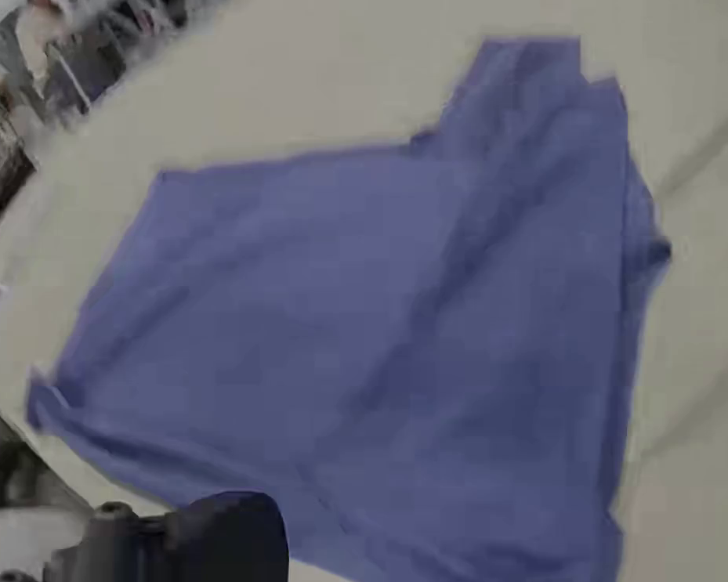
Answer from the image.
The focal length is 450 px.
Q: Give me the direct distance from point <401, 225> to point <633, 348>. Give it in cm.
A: Estimated: 25 centimetres.
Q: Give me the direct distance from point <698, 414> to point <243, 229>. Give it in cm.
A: Estimated: 50 centimetres.
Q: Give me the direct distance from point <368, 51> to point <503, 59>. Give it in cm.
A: Estimated: 31 centimetres.
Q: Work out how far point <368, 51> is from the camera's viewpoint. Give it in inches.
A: I'd say 31 inches.
